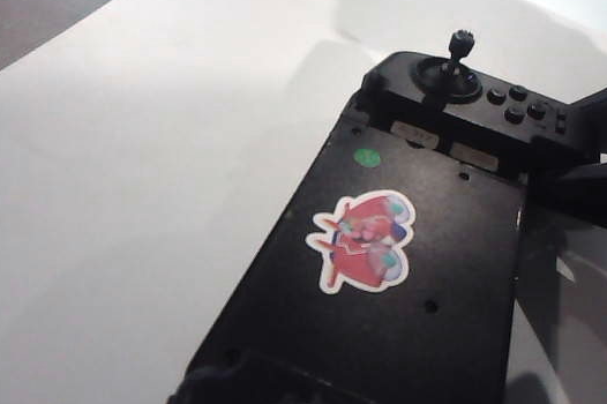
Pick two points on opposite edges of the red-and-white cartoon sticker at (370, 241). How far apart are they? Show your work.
True span ≈ 3.5 cm
Endpoints: (306, 243), (411, 240)
Apparent span = √((411 − 306)² + (243 − 240)²) = 105 px
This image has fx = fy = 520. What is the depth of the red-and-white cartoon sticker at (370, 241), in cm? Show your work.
Depth = focal length × true span / apparent span = 520 × 3.5 / 105 = 17.3 cm
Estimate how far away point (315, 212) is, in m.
0.17
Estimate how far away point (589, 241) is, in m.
0.24
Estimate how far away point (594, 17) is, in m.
0.46
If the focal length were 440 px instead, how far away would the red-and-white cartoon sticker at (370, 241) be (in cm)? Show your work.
Depth = focal length × true span / apparent span = 440 × 3.5 / 105 = 14.7 cm
